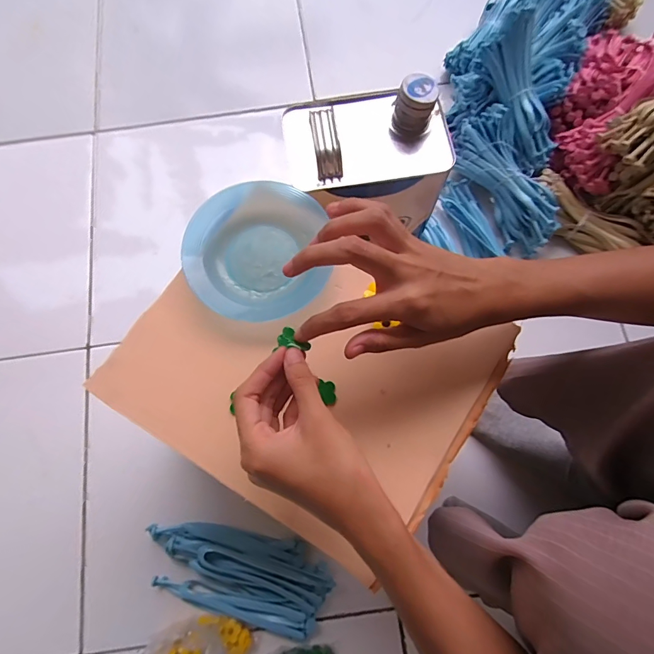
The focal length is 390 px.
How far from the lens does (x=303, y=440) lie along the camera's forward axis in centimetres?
23.4

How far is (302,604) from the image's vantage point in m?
0.481

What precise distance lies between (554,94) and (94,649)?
38.69 inches

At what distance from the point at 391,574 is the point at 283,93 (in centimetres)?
148.2

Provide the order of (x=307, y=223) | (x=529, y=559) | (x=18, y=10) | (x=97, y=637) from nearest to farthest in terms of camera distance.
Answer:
(x=529, y=559), (x=307, y=223), (x=97, y=637), (x=18, y=10)

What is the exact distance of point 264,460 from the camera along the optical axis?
0.231 metres

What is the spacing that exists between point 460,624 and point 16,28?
3.672 feet

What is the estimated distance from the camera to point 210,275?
34.3 cm

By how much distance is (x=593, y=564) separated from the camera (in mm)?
198

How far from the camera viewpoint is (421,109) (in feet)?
1.241

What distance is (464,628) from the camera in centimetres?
23.0

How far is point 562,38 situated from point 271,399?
27.78 inches

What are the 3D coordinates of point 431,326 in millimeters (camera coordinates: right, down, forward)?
(68, -1, 256)

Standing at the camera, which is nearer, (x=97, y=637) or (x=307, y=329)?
(x=307, y=329)

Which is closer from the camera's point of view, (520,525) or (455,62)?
(520,525)

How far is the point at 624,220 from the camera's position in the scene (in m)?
0.575

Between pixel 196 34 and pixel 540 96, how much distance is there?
101.6cm

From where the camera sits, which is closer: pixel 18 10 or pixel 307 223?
pixel 307 223

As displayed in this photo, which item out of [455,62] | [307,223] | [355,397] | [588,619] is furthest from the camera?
[455,62]

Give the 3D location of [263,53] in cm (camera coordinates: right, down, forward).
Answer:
(-19.9, -84.6, 121.5)

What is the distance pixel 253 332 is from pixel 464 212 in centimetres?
42.9

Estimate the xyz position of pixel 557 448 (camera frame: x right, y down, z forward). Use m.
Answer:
(0.286, 0.151, 0.493)

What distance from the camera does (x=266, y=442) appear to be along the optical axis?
0.776 ft
